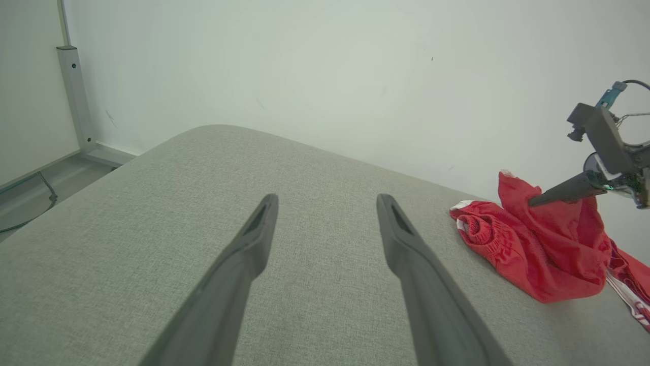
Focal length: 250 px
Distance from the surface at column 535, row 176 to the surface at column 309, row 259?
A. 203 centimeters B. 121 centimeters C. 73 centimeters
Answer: C. 73 centimeters
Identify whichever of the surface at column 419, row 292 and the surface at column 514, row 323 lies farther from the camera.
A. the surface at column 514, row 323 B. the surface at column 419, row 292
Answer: A. the surface at column 514, row 323
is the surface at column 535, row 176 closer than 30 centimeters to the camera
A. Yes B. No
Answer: B. No
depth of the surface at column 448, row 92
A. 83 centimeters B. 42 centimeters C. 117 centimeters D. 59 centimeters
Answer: D. 59 centimeters
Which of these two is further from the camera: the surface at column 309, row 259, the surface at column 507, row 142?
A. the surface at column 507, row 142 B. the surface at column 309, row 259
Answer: A. the surface at column 507, row 142
